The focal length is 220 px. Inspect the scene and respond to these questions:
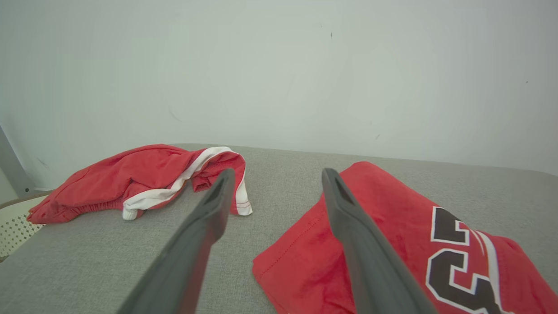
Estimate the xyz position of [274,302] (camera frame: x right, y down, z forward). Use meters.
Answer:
(-0.004, 0.130, 0.188)

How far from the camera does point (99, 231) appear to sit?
248 mm

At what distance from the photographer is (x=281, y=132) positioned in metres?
0.61

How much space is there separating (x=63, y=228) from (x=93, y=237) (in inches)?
2.15

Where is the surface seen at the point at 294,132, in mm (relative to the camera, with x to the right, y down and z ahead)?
(43, -67, 609)

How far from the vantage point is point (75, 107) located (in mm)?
567

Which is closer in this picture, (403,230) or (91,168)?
(403,230)

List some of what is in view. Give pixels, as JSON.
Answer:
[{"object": "pale perforated basket", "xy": [6, 230]}]

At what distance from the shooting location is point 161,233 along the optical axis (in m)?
0.25

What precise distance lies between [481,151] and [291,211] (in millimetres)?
692

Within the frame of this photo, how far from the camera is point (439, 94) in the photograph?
57.5 centimetres

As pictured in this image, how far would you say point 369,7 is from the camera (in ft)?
1.63

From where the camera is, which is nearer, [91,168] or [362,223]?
[362,223]

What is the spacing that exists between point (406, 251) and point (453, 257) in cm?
3.7

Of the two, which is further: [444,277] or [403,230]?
[403,230]

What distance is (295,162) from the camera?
41.8 cm

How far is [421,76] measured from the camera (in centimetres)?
55.7

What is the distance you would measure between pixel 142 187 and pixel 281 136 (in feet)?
1.31
